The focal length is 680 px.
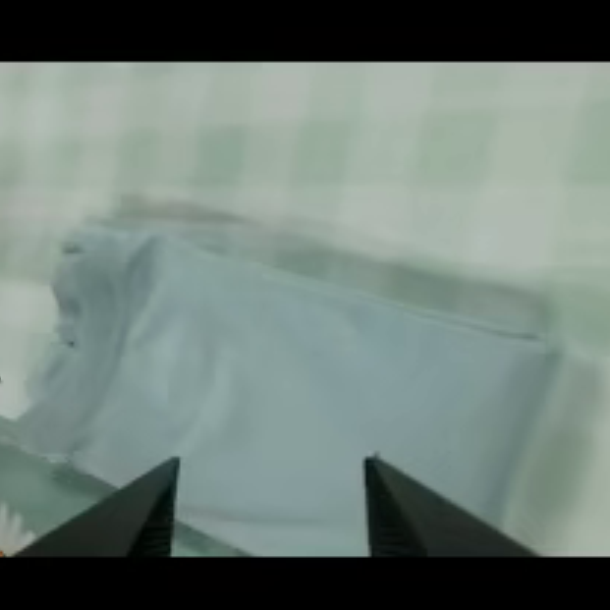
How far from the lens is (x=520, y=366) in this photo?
12.79 inches

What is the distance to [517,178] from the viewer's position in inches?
13.21

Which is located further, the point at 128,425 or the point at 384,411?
the point at 128,425

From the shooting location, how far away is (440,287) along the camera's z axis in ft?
1.151

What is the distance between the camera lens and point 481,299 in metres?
0.338

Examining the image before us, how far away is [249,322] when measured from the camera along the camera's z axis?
0.420 metres

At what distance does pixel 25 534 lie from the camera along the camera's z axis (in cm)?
53.1

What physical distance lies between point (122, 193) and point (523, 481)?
0.341m

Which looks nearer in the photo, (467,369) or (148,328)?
(467,369)

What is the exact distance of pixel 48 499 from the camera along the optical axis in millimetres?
519

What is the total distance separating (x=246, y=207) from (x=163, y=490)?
0.933ft

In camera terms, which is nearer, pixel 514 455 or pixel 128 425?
pixel 514 455

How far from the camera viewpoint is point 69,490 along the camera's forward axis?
1.660ft

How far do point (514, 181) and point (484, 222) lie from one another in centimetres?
2.3

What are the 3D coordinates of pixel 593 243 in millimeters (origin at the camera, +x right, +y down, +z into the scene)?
(128, -27, 312)

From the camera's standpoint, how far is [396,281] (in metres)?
0.365

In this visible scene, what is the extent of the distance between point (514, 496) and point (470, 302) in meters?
0.096

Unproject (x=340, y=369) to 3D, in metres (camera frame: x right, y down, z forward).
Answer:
(0.020, 0.037, 0.380)

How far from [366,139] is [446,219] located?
6.8 centimetres

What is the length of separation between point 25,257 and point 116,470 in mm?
207

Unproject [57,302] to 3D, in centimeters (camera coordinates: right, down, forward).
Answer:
(-19.8, -0.3, 53.2)
